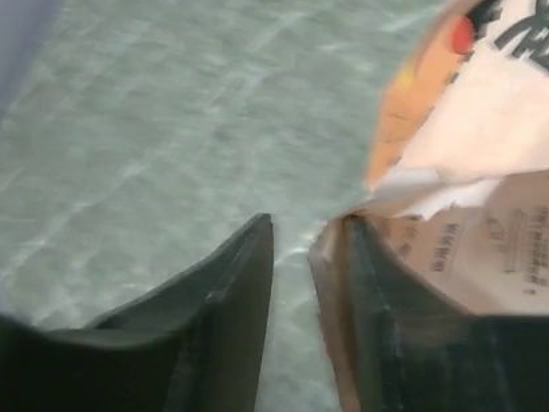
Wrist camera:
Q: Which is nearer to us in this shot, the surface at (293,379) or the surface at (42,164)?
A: The surface at (293,379)
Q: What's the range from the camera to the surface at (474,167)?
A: 134 millimeters
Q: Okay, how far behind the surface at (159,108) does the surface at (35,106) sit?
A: 89 millimeters
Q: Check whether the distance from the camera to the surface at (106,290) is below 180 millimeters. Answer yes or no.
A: No
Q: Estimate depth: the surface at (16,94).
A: 522 millimeters
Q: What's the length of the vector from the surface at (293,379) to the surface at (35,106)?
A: 352 millimeters
